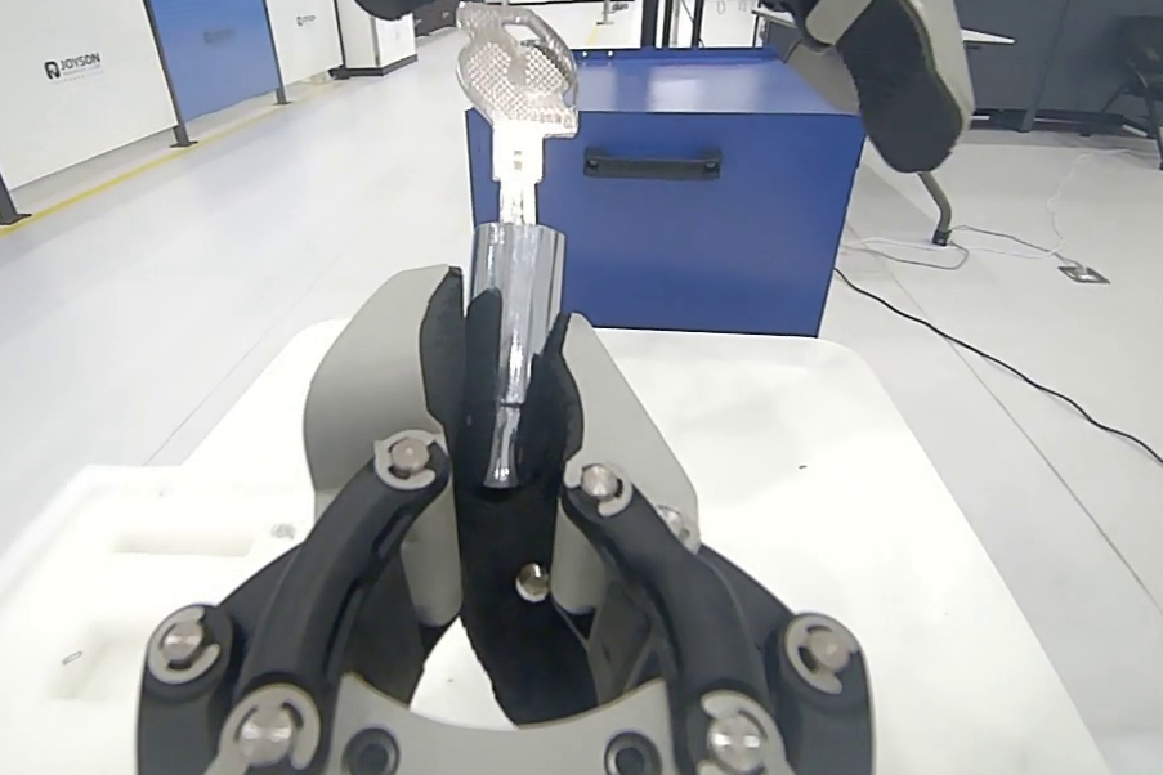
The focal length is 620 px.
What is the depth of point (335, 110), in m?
4.802
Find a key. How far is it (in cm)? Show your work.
Pixel: (515, 68)
Edges: (482, 113), (577, 113)
Size in pixels = 577 - 482 = 95 px
Real size: about 2.0 cm
Distance from the camera = focal length * real size / size in pixels = 620 * 2.0 / 95 = 13.1 cm
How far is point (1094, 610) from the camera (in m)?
0.999
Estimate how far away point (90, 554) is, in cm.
38.1
